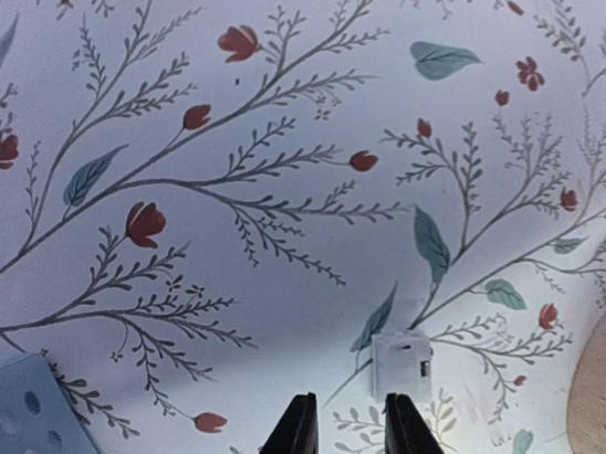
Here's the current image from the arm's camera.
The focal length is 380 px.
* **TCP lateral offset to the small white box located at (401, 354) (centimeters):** 1.9 to the right
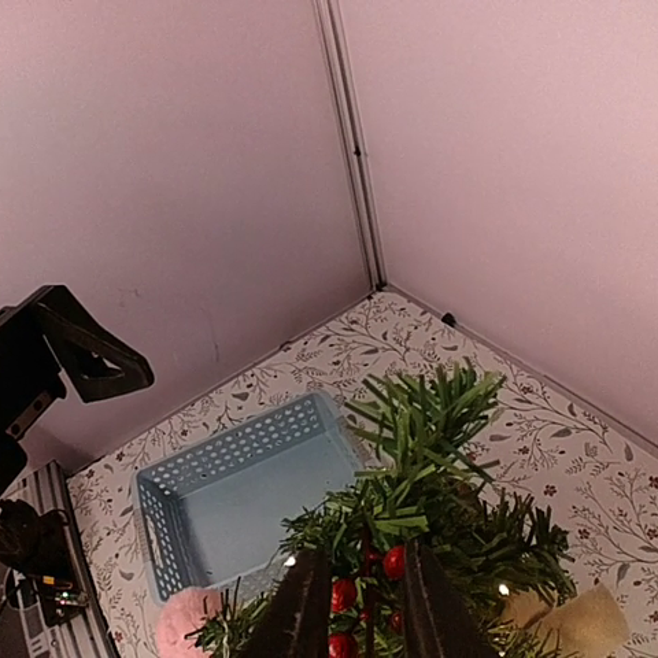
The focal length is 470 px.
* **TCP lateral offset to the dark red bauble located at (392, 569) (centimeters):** 0.7 to the right
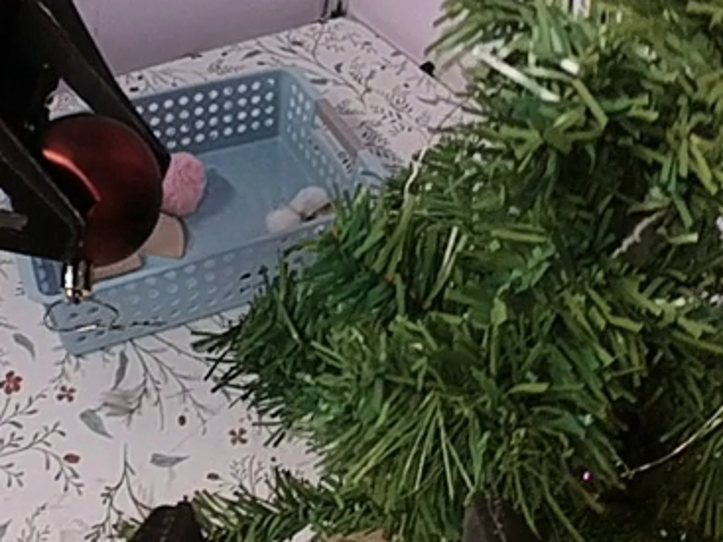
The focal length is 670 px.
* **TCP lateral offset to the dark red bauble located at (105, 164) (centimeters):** 6.2 to the left
